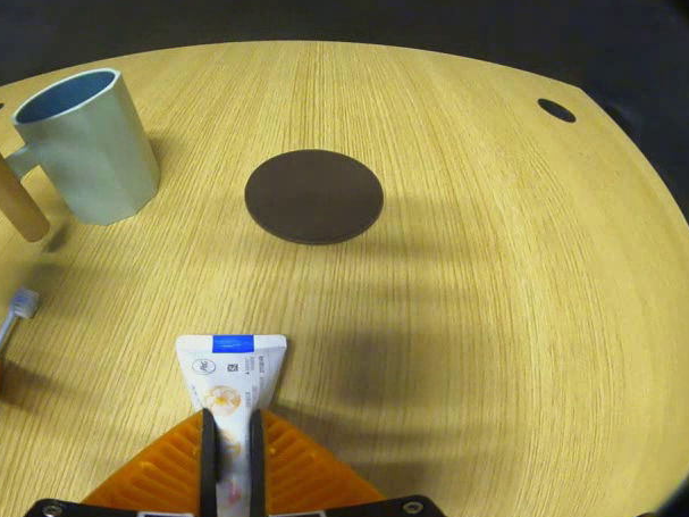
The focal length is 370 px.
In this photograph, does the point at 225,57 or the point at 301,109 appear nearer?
the point at 301,109

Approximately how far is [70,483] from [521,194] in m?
0.44

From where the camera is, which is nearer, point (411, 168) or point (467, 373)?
point (467, 373)

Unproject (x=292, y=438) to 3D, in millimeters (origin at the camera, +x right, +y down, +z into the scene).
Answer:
(-14, 71, 112)

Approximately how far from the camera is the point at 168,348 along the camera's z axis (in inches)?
7.65

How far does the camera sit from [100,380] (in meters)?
0.17

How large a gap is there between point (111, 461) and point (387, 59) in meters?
0.59

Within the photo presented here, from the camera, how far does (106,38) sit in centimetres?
41.7

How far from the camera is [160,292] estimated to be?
0.708ft

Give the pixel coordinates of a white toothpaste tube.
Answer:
[233,372]

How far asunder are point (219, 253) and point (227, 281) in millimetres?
26

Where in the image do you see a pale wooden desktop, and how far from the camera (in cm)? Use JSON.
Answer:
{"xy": [462, 298], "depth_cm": 24.4}

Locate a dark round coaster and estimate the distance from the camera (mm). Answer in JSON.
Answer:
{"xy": [313, 196], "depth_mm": 279}

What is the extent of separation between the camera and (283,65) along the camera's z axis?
0.42 m

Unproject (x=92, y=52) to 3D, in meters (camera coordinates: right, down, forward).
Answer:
(-0.412, -0.440, 0.435)

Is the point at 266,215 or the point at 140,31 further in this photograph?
the point at 140,31

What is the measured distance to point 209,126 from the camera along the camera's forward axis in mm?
327

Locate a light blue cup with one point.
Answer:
[87, 144]

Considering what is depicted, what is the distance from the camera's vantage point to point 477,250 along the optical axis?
27.1 centimetres

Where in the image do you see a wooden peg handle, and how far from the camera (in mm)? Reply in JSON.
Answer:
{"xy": [8, 192], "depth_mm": 154}

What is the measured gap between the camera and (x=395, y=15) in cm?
44.4

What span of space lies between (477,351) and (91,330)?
0.844 ft
